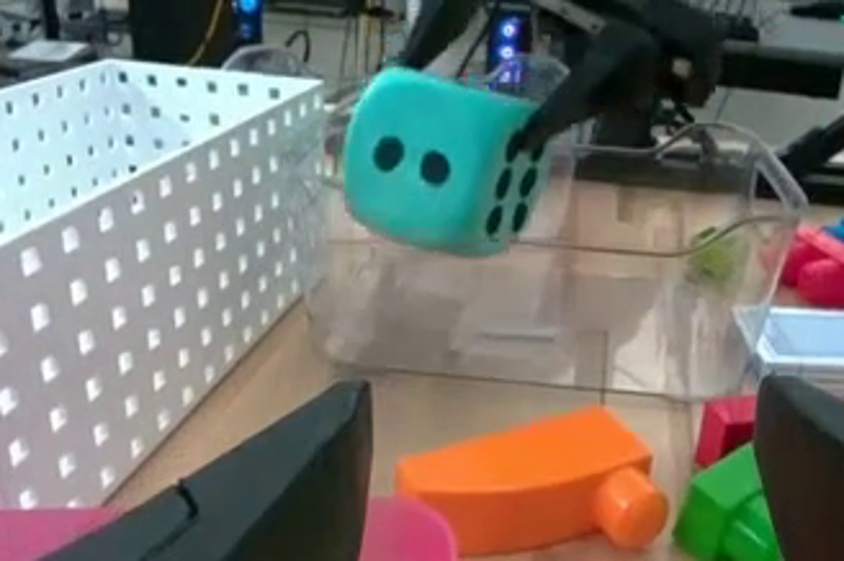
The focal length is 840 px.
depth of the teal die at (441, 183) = 15.2 inches
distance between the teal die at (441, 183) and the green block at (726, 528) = 7.6 inches
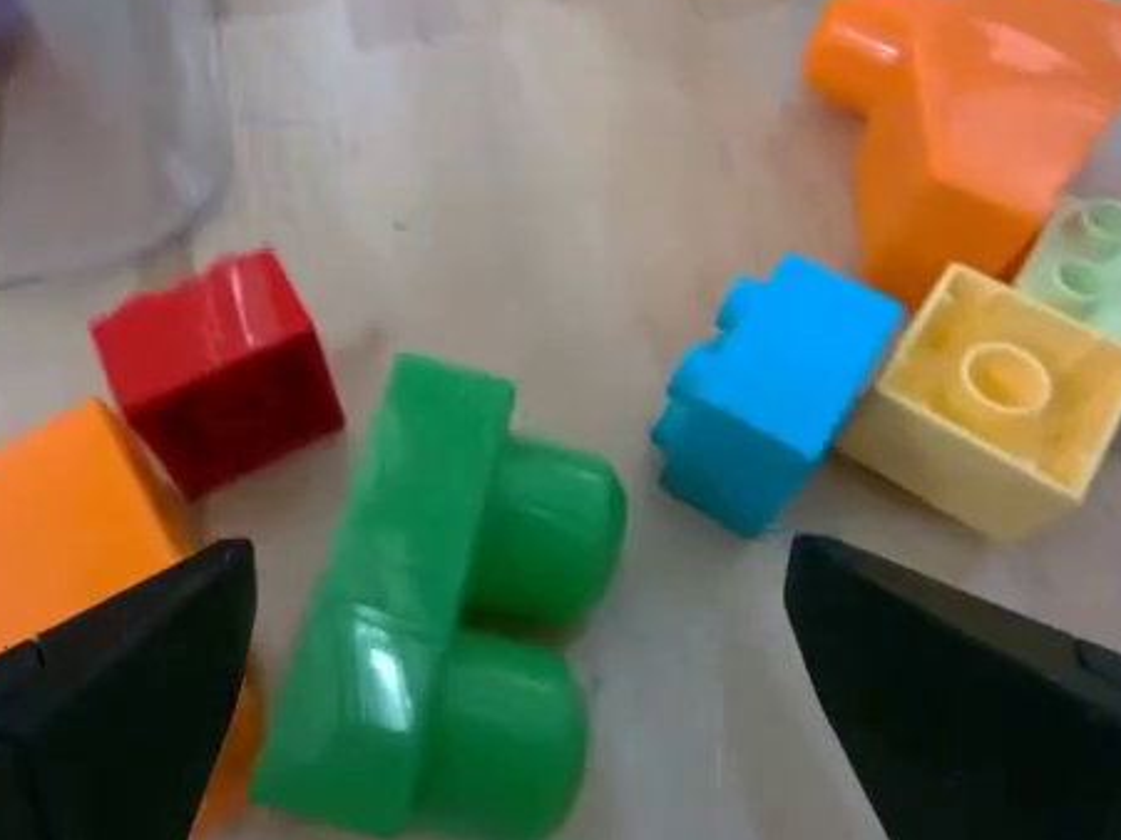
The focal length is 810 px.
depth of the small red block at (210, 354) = 4.7 inches
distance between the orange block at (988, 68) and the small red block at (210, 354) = 5.8 inches
